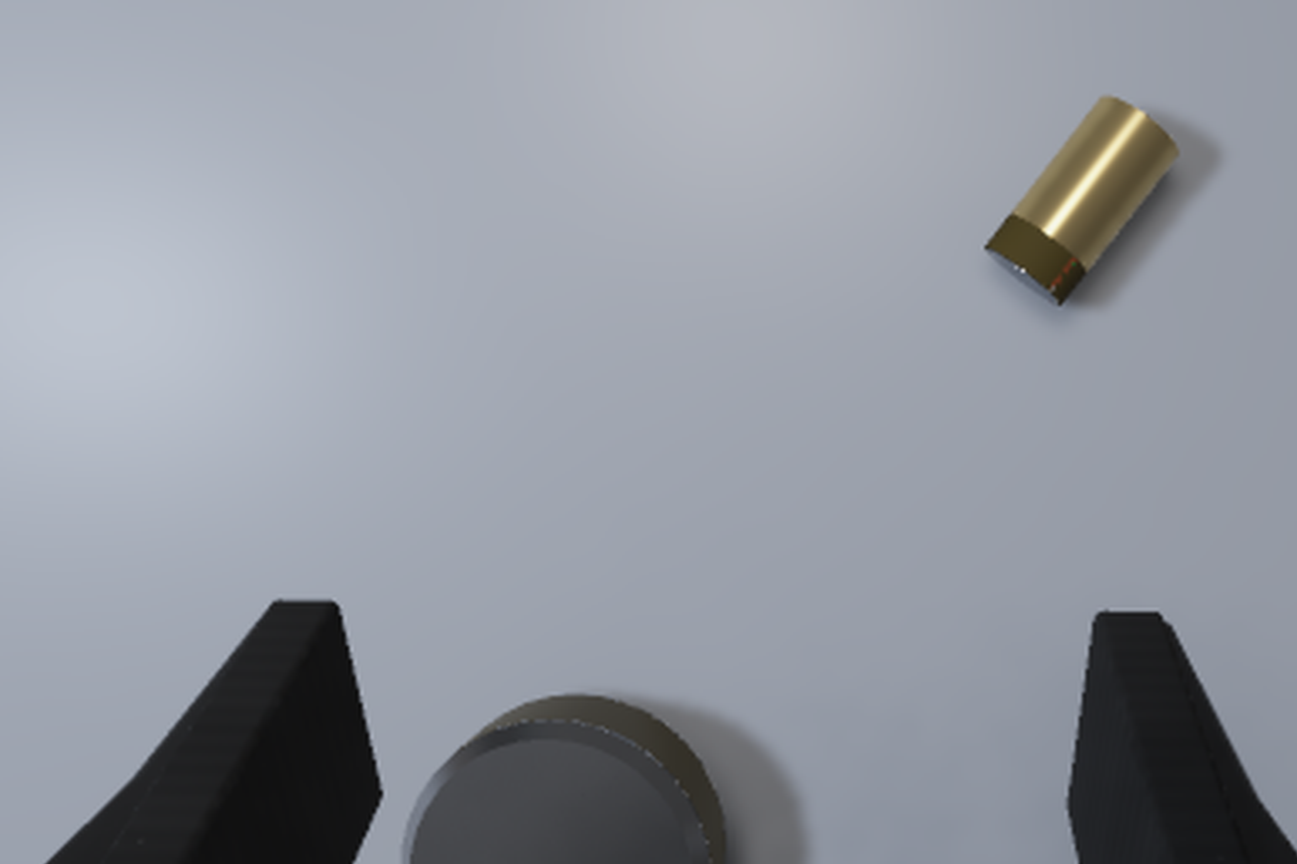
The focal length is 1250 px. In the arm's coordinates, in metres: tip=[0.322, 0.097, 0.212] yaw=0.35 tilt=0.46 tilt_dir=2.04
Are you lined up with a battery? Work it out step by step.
Battery: pixel (1083, 200)
Where the gripper would land: (841, 483)
Offset right in the image ~ 0.062 m
Offset up in the image ~ 0.077 m
Image right, in the arm's axes = (cos(yaw), sin(yaw)) = (cos(0.35), sin(0.35)) = (0.939, 0.343)
Image up, in the arm's axes = (-sin(yaw), cos(yaw)) = (-0.343, 0.939)
Move = offset right * image right + offset up * image up = 0.062 * (0.939, 0.343) + 0.077 * (-0.343, 0.939) = (0.032, 0.094) m
New position = tip + move = (0.322, 0.097) + (0.032, 0.094) = (0.354, 0.191) m
Distance to move = sqrt(0.032**2 + 0.094**2) = 0.099 m
Lined up (within 0.02 m)? 0.099 >= 0.02, so no
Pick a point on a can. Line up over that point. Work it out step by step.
Can: pixel (566, 862)
Where the gripper would land: (841, 483)
Offset right in the image ~ -0.070 m
Offset up in the image ~ -0.099 m
Image right, in the arm's axes = (cos(yaw), sin(yaw)) = (cos(0.35), sin(0.35)) = (0.939, 0.343)
Image up, in the arm's axes = (-sin(yaw), cos(yaw)) = (-0.343, 0.939)
Move = offset right * image right + offset up * image up = -0.070 * (0.939, 0.343) + (-0.099) * (-0.343, 0.939) = (-0.032, -0.117) m
New position = tip + move = (0.322, 0.097) + (-0.032, -0.117) = (0.290, -0.020) m
Distance to move = sqrt((-0.032)**2 + (-0.117)**2) = 0.121 m
Lined up before moving (within 0.02 m)? 0.121 >= 0.02, so no
